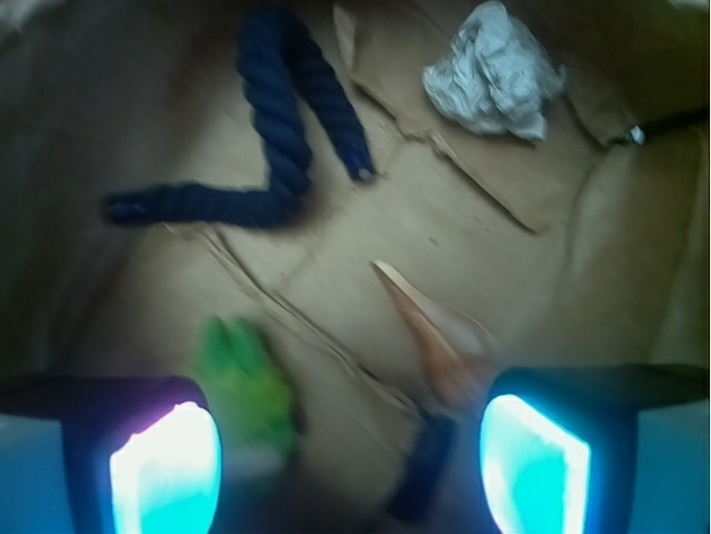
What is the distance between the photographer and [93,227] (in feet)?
0.536

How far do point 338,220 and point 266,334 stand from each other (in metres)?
0.066

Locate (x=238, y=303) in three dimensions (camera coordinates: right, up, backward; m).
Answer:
(-0.048, -0.015, -0.176)

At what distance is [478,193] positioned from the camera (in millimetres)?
188

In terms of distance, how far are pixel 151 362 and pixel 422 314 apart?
0.130 metres

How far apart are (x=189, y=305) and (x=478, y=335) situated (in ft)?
0.453

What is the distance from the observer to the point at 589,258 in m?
0.172

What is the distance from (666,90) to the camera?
134mm

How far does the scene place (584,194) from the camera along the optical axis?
18.1cm

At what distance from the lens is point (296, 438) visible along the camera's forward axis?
169mm

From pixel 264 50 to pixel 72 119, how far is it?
8.2cm

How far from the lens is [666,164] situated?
0.494 feet

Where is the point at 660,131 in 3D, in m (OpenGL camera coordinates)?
(0.146, 0.063, -0.150)

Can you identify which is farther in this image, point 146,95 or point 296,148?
point 146,95

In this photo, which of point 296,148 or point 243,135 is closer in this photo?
point 296,148

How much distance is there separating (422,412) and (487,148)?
133 millimetres

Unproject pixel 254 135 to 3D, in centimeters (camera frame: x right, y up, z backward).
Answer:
(-4.2, 6.8, -18.2)

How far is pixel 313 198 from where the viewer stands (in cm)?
18.5

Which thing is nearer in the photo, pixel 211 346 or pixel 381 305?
pixel 211 346

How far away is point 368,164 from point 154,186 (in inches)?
3.97

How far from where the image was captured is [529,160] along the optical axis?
7.17 inches
